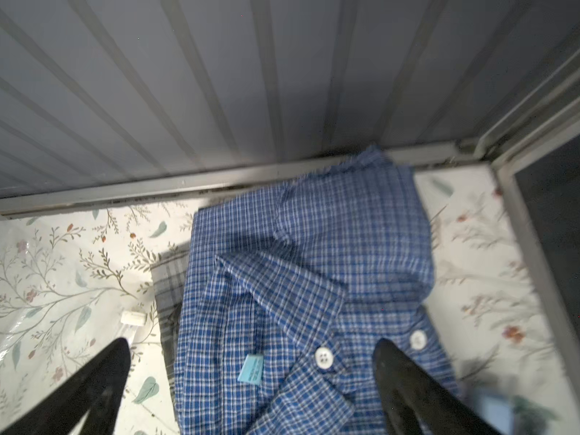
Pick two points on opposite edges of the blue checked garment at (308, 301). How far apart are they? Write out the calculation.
Actual span ≈ 21.5 cm
Endpoints: (180, 323), (432, 281)
Apparent span = √((432 - 180)² + (323 - 281)²) = 255 px
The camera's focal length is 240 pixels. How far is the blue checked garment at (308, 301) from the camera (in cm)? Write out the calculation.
Depth = focal length · actual span / apparent span = 240 · 21.5 / 255 = 20.2 cm
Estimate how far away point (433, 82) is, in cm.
19.7
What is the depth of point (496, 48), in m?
0.172
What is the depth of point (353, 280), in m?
0.185
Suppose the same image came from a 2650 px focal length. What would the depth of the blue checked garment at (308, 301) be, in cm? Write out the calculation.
Depth = focal length · actual span / apparent span = 2650 · 21.5 / 255 = 223.4 cm
